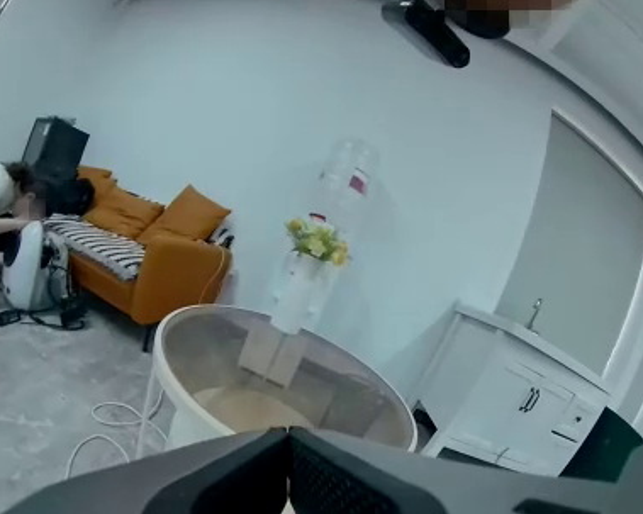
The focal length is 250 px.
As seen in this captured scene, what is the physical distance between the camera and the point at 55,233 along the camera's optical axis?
2.740ft

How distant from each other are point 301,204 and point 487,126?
1.272 m

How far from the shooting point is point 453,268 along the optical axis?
1.436 metres

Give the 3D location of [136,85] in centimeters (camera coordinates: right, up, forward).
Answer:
(-143.5, 148.2, 162.8)

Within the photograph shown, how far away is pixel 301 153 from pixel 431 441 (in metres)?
1.706

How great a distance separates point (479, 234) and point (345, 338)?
0.997 meters

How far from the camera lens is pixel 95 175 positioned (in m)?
1.481

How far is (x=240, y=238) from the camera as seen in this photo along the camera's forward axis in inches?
59.93

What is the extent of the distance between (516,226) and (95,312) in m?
2.429

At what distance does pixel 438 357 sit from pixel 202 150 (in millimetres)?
1947

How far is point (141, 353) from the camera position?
0.910 meters

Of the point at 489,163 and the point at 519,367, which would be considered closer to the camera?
the point at 519,367

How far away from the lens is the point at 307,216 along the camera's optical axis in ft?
4.269

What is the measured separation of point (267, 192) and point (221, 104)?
0.738 metres

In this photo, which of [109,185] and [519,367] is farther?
[109,185]

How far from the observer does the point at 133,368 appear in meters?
0.786

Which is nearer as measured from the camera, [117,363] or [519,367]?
[117,363]

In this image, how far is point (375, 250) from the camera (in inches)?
57.89

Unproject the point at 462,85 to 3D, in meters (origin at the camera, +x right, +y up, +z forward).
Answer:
(0.917, 1.115, 1.465)

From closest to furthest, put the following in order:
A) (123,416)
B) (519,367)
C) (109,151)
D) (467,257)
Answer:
(123,416) < (519,367) < (467,257) < (109,151)

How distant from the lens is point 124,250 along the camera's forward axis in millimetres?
1051

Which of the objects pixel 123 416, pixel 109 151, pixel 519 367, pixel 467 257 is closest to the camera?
pixel 123 416

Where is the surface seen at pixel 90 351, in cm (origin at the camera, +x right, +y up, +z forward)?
(-92.3, -35.6, 73.5)
